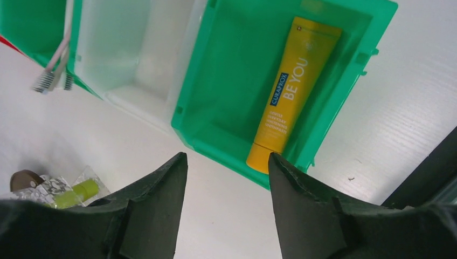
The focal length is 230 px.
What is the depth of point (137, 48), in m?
0.285
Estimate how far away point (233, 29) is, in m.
0.218
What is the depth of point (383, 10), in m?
0.140
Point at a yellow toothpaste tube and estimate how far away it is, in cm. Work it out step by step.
Position in the image: (313, 38)
Opposite edges: (265, 173), (318, 23)
Size in the image = √((318 - 265)² + (173 - 23)²) = 159 px
Real size ≈ 14.6 cm
Depth = focal length × real size / size in the image = 230 × 14.6 / 159 = 21.1 cm
